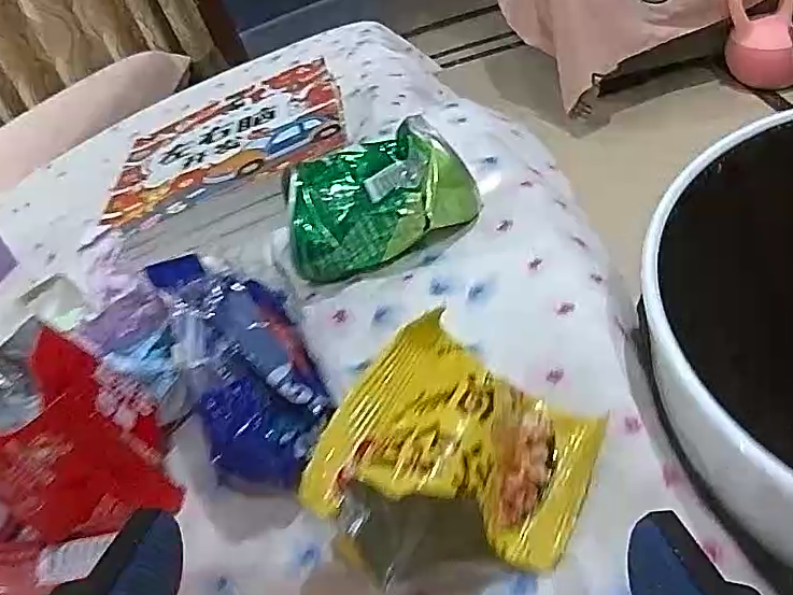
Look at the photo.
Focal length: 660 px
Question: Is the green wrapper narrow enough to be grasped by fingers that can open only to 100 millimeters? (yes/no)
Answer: yes

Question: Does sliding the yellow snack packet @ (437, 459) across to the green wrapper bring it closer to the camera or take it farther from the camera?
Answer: farther

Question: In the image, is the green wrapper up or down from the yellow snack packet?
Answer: up

